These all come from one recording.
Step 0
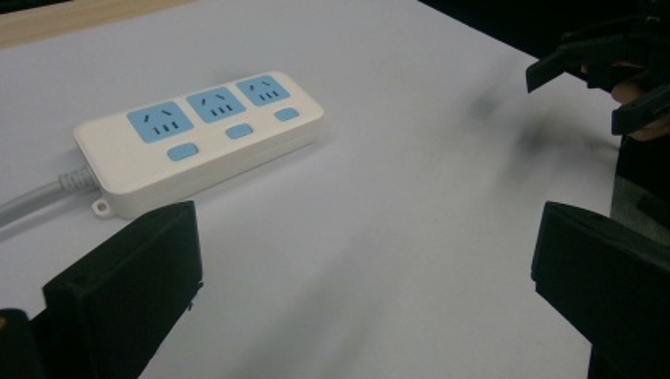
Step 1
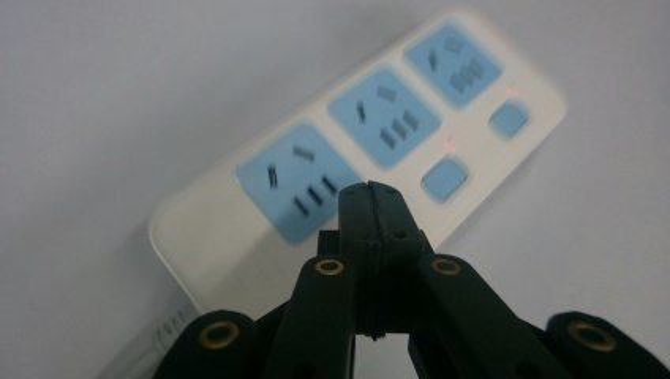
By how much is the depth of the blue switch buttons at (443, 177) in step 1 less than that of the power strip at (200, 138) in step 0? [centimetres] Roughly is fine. 11 cm
